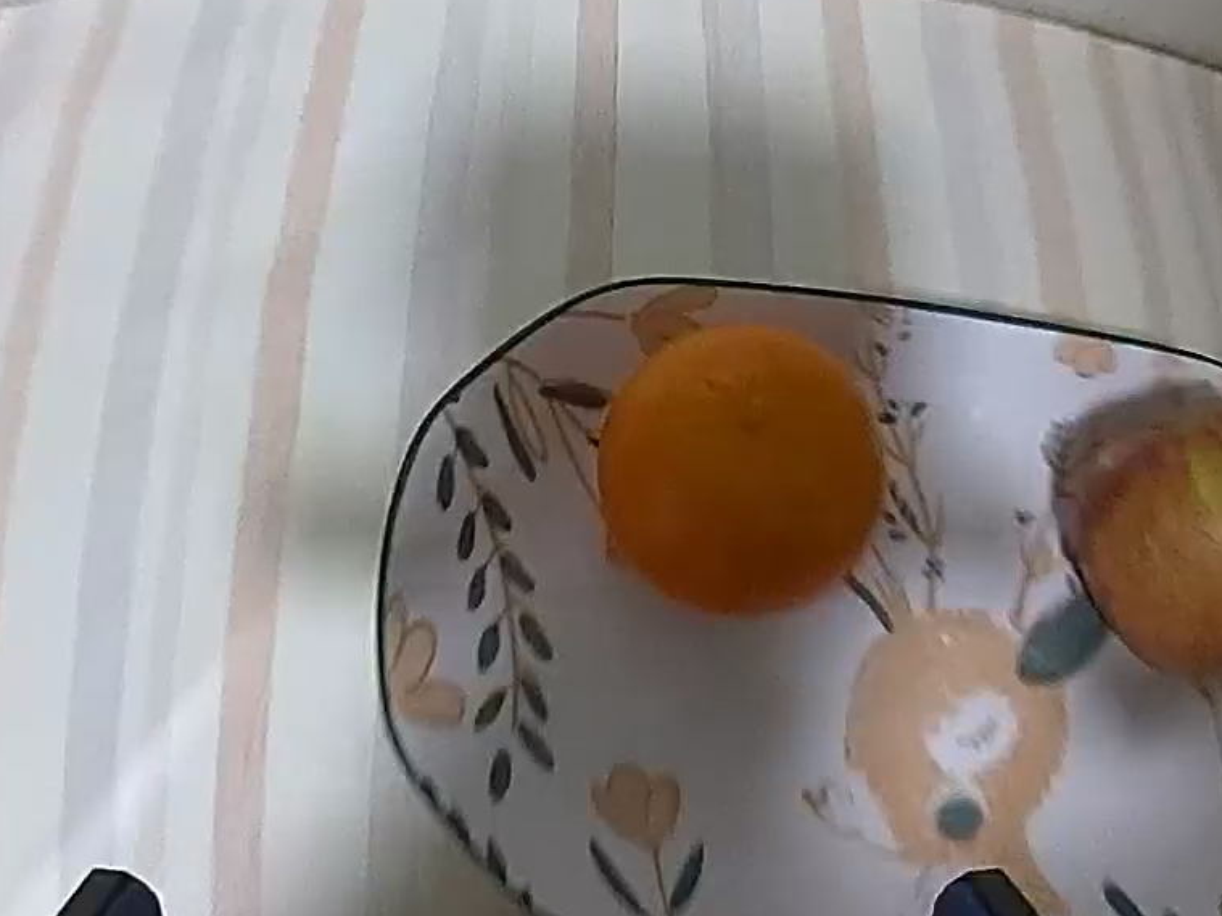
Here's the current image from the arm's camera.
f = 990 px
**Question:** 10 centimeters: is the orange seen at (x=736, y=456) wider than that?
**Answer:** no

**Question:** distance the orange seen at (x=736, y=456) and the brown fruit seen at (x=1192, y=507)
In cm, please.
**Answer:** 10.7

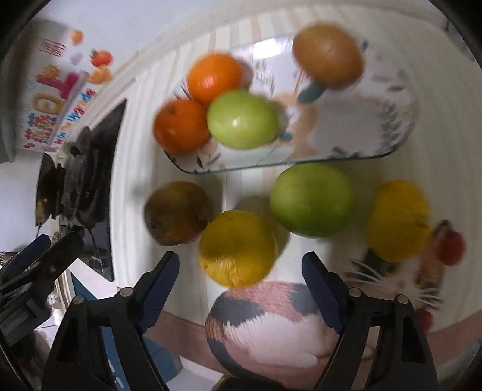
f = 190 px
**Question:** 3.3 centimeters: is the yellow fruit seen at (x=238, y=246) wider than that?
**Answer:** yes

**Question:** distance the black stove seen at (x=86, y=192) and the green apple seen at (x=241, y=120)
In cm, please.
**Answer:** 39.7

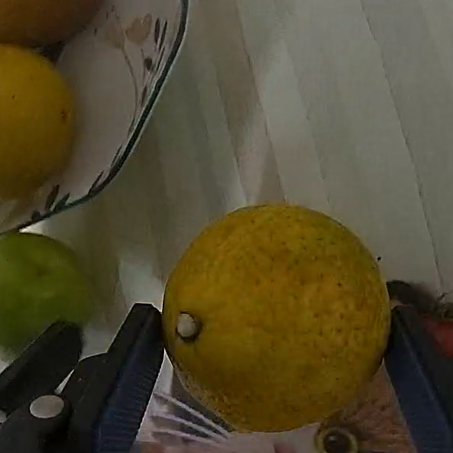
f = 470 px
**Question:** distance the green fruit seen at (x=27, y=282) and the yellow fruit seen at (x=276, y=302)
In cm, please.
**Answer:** 11.2

